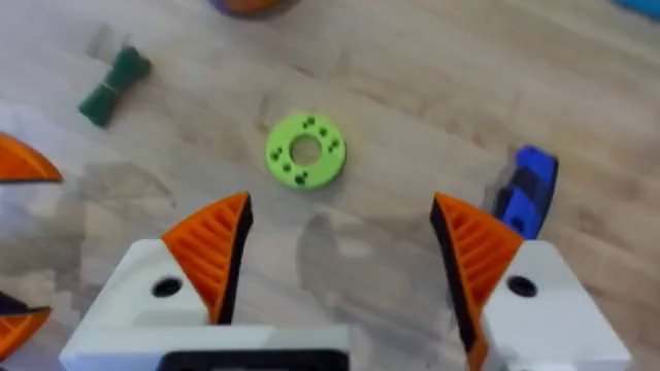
what depth is point <224, 193> at
A. 43.8 cm
B. 27.1 cm
Answer: A
Estimate how far from the lens point <312, 307> is.
A. 83.5 cm
B. 165.3 cm
C. 21.3 cm
D. 42.2 cm
Answer: D
I'd like the distance from the camera to point <420, 91>.
A. 19.2 cm
B. 12.6 cm
C. 44.6 cm
D. 29.2 cm
Answer: C
How far is point <639, 15> from me, looking through this camera?
A. 94.3 cm
B. 65.0 cm
C. 44.8 cm
Answer: C
